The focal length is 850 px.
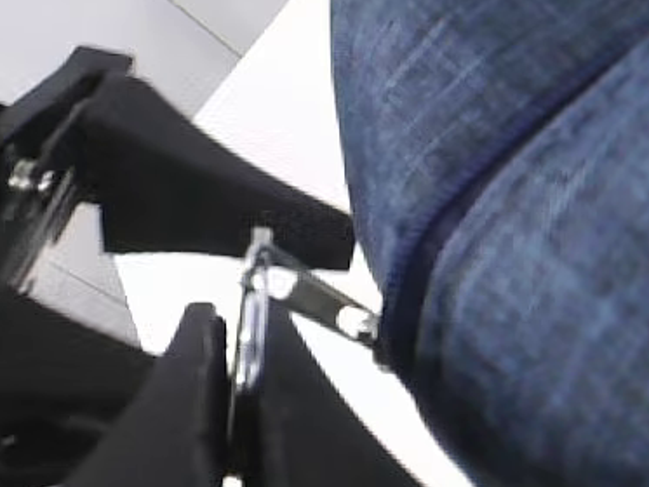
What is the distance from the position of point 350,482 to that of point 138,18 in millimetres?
1136

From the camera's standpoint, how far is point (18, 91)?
113.0cm

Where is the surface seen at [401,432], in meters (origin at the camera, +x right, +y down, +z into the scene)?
(0.032, 0.080, 0.376)

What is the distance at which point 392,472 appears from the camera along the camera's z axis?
80 mm

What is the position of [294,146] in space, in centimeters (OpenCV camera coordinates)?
(-1.9, -6.3, 55.3)

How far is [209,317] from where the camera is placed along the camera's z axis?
0.113m

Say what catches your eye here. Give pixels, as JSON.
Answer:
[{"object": "ring", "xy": [253, 319]}]

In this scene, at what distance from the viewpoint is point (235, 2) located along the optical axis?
1.163m

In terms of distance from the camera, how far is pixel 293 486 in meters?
0.077

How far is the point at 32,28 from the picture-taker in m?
1.094

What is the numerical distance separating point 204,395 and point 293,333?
0.020 meters

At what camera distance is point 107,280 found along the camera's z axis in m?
1.346

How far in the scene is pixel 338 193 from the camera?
1.612 feet
